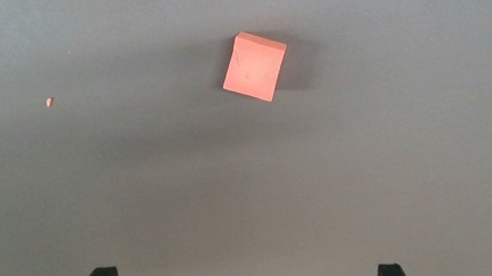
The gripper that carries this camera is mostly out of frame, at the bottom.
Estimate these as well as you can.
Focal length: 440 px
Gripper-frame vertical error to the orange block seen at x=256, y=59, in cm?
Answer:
It's 8.1 cm up.
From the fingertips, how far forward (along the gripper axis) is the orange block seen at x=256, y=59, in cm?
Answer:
34.8 cm ahead.
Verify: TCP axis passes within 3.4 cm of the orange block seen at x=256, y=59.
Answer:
no
